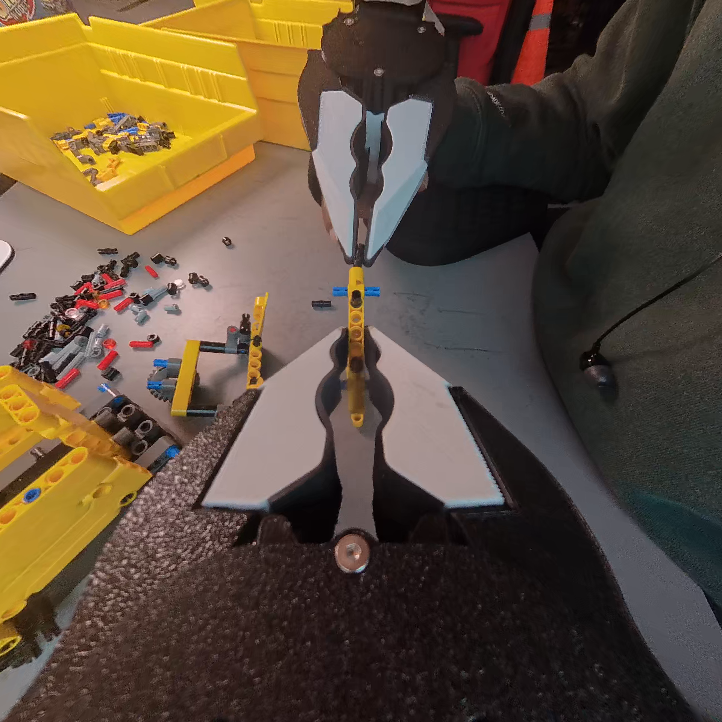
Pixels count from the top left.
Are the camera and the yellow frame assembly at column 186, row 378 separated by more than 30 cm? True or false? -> false
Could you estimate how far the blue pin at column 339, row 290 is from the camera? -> ~16.4 cm
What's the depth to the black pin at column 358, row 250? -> ~16.1 cm
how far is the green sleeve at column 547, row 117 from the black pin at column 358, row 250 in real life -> ~26.8 cm
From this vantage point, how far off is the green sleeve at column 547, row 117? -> ~28.0 cm
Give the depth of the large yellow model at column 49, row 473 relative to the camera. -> ~11.1 cm
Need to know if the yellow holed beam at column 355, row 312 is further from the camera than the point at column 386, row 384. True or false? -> true
